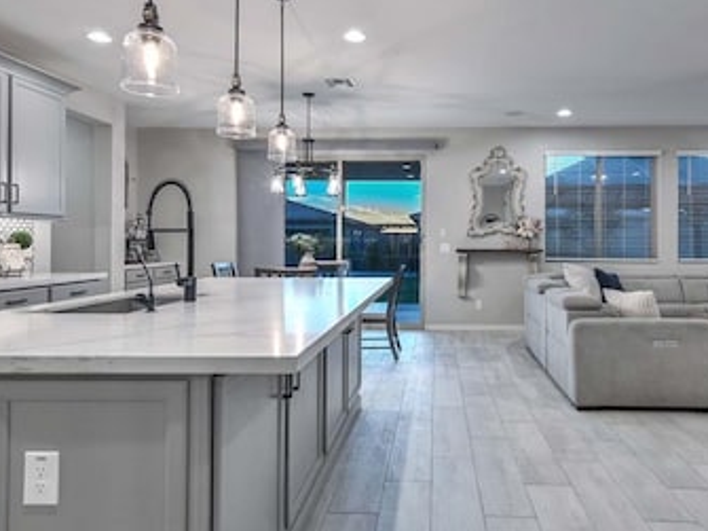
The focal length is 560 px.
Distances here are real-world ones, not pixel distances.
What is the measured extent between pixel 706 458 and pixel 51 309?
3.16 m

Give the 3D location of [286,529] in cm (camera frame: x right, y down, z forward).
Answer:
(-24, 98, 219)

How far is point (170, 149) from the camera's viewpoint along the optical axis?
24.5 ft

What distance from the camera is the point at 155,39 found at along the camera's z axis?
84.0 inches

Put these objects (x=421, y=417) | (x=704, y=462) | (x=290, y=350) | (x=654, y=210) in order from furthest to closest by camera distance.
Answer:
(x=654, y=210)
(x=421, y=417)
(x=704, y=462)
(x=290, y=350)

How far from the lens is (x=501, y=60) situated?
4377 millimetres

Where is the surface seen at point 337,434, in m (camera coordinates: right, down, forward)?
(-0.07, 0.90, 3.12)

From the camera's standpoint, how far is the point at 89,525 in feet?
5.05

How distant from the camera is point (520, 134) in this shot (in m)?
6.84

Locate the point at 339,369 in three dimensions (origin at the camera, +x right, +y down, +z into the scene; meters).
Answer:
(-0.06, 0.58, 3.24)

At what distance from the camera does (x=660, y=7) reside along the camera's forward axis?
10.8 ft

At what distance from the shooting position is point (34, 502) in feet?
5.08

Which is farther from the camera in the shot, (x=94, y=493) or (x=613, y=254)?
(x=613, y=254)

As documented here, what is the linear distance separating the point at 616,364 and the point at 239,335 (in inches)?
113

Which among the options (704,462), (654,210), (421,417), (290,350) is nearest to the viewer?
(290,350)

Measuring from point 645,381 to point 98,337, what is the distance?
10.9ft

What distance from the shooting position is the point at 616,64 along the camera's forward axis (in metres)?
4.38

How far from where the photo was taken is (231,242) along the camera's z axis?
7472mm

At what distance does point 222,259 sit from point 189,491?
243 inches

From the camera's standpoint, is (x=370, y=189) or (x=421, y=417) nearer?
(x=421, y=417)

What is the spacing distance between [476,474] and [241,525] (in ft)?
4.63

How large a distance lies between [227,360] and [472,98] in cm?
479

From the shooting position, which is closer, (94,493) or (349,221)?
(94,493)
